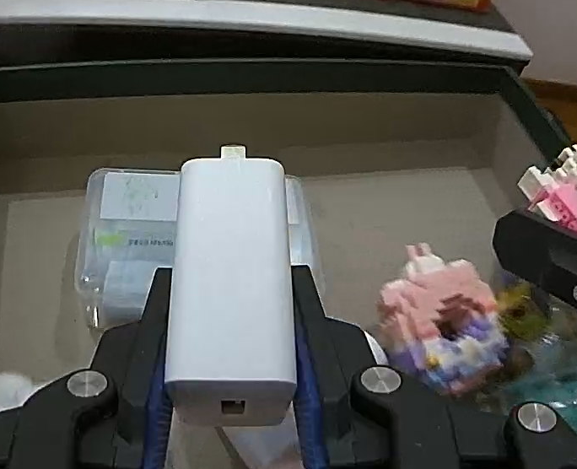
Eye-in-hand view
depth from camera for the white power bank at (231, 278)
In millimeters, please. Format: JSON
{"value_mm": 94}
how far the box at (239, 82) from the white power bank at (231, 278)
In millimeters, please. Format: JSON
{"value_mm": 155}
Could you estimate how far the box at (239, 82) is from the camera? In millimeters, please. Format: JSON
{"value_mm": 228}
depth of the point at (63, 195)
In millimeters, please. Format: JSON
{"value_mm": 221}
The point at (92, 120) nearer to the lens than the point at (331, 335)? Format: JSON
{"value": false}
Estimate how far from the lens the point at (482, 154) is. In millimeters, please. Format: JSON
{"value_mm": 294}
